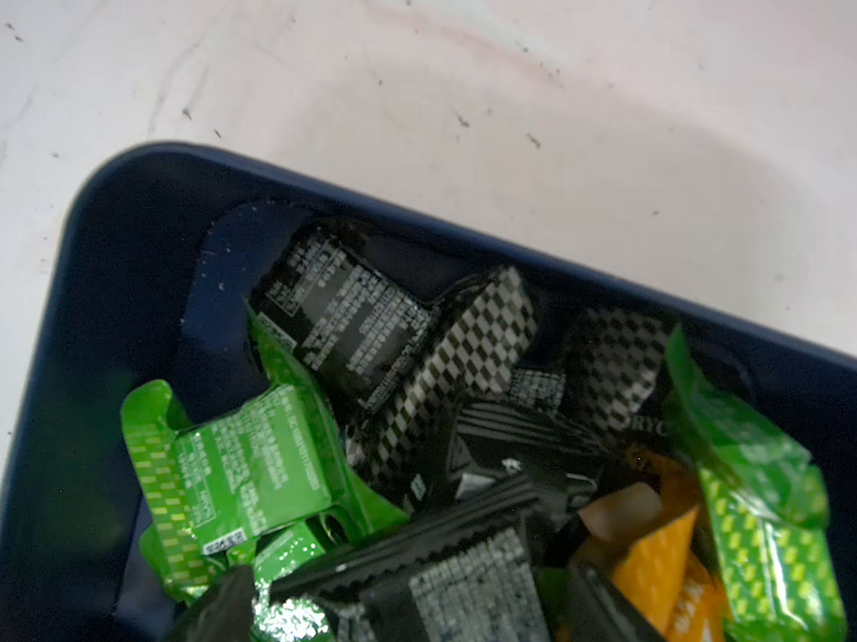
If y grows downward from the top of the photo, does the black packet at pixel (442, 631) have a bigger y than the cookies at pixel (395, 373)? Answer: yes
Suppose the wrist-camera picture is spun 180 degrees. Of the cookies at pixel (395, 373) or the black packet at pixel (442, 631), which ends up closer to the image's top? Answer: the black packet
